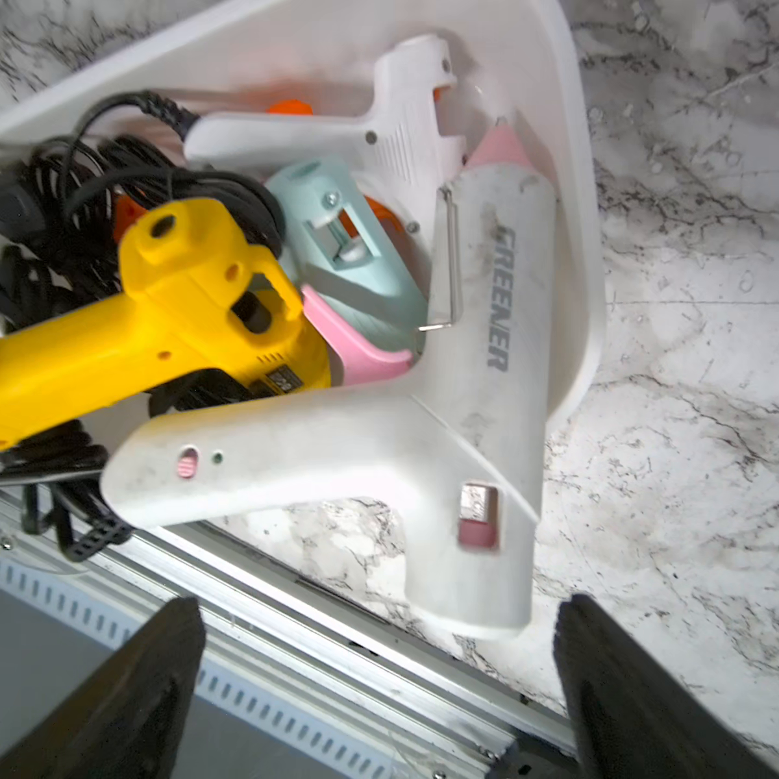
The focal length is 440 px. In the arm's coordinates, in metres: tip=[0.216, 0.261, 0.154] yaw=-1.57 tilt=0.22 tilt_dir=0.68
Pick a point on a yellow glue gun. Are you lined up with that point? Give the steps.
Yellow glue gun: at (180, 322)
Where the gripper would land: (397, 533)
Error right in the picture ≈ -0.066 m
Error up in the picture ≈ 0.054 m
Picture right, in the arm's axes = (cos(yaw), sin(yaw)) = (cos(-1.57), sin(-1.57)) = (0.001, -1.000)
Picture up, in the arm's axes = (-sin(yaw), cos(yaw)) = (1.000, 0.001)
Move = error right · picture right + error up · picture up = -0.066 · (0.001, -1.000) + 0.054 · (1.000, 0.001) = (0.054, 0.066) m
Target = tip + move = (0.216, 0.261) + (0.054, 0.066) = (0.270, 0.327) m
Length of the move = √(0.054² + 0.066²) = 0.085 m
Lined up (within 0.02 m)? 0.085 ≥ 0.02, so no
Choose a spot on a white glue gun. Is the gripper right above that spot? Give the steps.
White glue gun: at (431, 439)
Where the gripper would land: (397, 533)
Error right in the picture ≈ 0.008 m
Error up in the picture ≈ 0.025 m
Picture right, in the arm's axes = (cos(yaw), sin(yaw)) = (cos(-1.57), sin(-1.57)) = (0.001, -1.000)
Picture up, in the arm's axes = (-sin(yaw), cos(yaw)) = (1.000, 0.001)
Move = error right · picture right + error up · picture up = 0.008 · (0.001, -1.000) + 0.025 · (1.000, 0.001) = (0.025, -0.008) m
Target = tip + move = (0.216, 0.261) + (0.025, -0.008) = (0.241, 0.253) m
Length of the move = √(0.025² + (-0.008)²) = 0.026 m
Lined up (within 0.02 m)? 0.026 ≥ 0.02, so no
